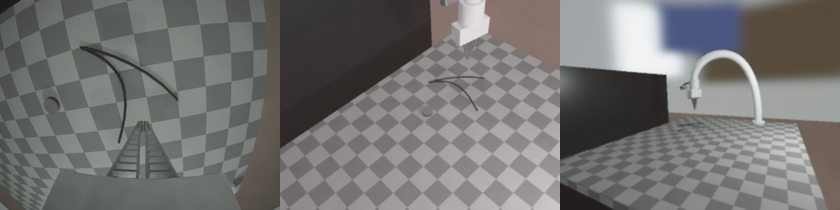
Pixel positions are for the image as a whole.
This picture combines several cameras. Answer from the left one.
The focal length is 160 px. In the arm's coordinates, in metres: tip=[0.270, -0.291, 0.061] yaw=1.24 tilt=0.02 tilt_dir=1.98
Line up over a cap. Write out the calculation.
Cap: pixel (52, 105)
Spot straight below the gripper: (142, 88)
Offset right in the image ≈ -0.189 m
Offset up in the image ≈ -0.033 m
Image right, in the arm's axes = (cos(yaw), sin(yaw)) = (cos(1.24), sin(1.24)) = (0.325, 0.946)
Image up, in the arm's axes = (-sin(yaw), cos(yaw)) = (-0.946, 0.325)
Move = offset right × image right + offset up × image up = -0.189 × (0.325, 0.946) + (-0.033) × (-0.946, 0.325) = (-0.030, -0.190) m
Goal = tip + move = (0.270, -0.291) + (-0.030, -0.190) = (0.240, -0.481) m
Length of the move = √((-0.030)² + (-0.190)²) = 0.192 m
Lined up before moving (within 0.02 m)? 0.192 ≥ 0.02, so no
